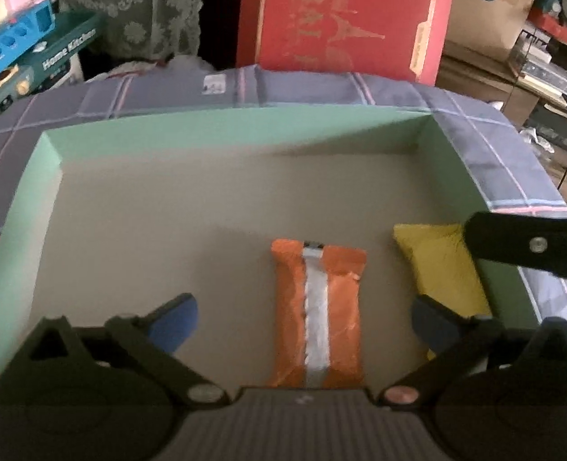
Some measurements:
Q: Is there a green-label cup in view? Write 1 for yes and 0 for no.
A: 0
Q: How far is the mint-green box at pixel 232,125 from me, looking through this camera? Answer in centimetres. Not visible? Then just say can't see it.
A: About 28.2 cm
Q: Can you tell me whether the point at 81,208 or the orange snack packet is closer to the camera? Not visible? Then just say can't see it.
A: The orange snack packet
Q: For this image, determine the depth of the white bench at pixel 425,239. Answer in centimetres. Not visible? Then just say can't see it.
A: can't see it
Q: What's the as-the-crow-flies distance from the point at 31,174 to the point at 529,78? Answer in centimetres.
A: About 82.2 cm
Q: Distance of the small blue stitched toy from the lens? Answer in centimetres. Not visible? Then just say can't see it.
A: can't see it
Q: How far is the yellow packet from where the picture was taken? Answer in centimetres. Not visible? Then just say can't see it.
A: About 23.9 cm
